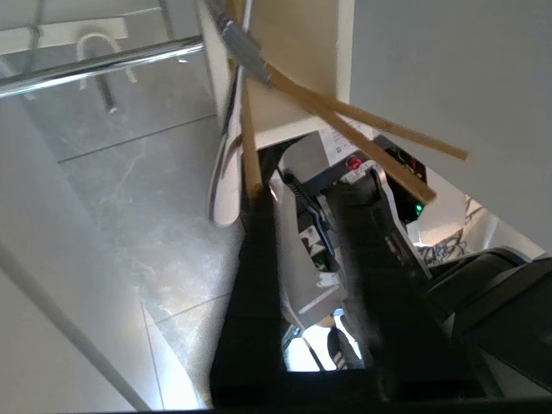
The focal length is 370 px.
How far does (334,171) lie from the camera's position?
2.401ft

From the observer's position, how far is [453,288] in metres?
0.55

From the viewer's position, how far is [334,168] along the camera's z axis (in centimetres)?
72.9

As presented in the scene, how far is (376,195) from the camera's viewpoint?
0.86 meters

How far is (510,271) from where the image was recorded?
525 mm

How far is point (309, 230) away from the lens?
2.718 ft

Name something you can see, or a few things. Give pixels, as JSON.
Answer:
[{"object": "white utensil cup", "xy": [287, 63]}]

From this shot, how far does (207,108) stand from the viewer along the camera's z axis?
0.83m

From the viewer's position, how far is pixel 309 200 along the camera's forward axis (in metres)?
0.76
